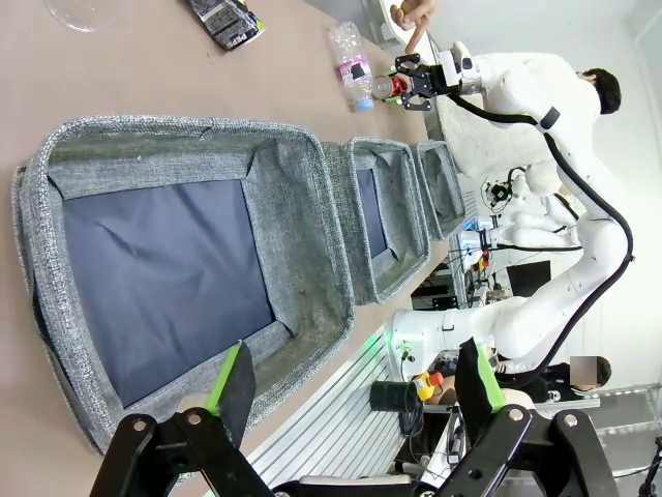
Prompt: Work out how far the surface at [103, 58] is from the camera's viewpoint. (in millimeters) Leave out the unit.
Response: 251

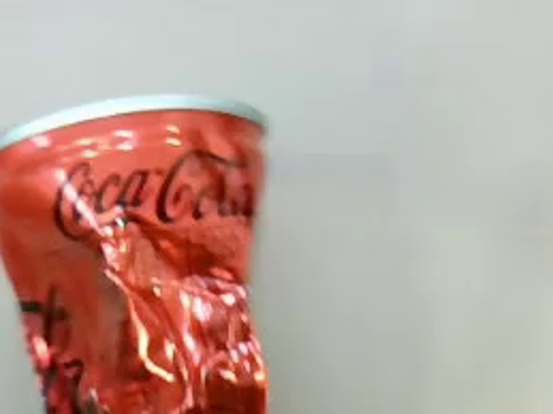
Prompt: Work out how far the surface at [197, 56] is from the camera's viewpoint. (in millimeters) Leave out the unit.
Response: 164

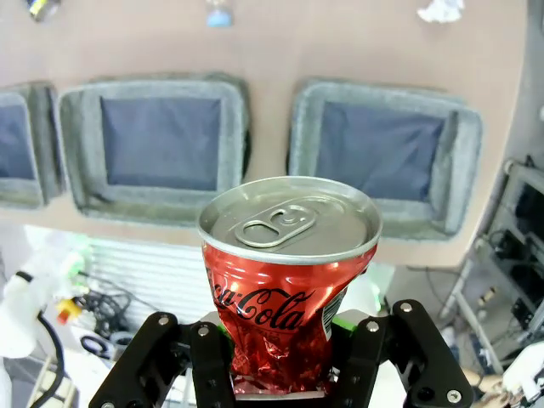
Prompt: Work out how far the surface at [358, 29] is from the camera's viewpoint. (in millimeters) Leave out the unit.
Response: 390

